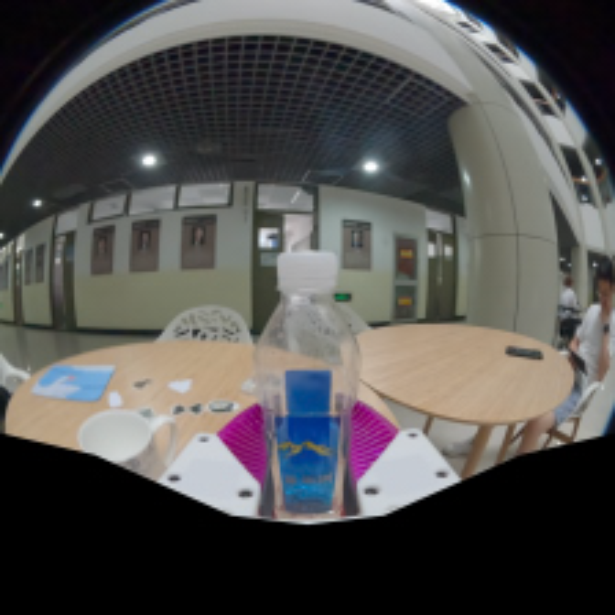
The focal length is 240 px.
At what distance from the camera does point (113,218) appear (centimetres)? 296.7 centimetres
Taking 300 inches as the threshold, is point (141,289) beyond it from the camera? Nope
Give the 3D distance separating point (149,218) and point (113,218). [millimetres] 827 millimetres
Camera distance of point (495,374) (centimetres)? 45.7 centimetres
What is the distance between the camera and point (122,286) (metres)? 3.244 metres
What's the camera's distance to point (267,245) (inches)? 155.0 inches
